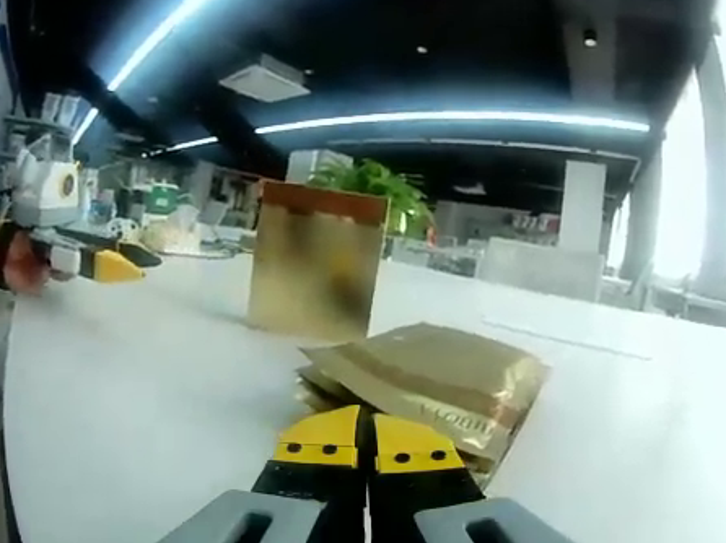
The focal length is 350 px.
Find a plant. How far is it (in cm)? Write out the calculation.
Pixel: (370, 178)
Edge pixels: (328, 163), (429, 224)
Size in the image = √((429 - 328)² + (224 - 163)²) = 118 px
True size ≈ 33.8 cm
Distance = focal length × true size / size in the image = 350 × 33.8 / 118 = 100.3 cm
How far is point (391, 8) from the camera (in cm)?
250.3
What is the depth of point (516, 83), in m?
3.346
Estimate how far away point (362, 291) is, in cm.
33.8
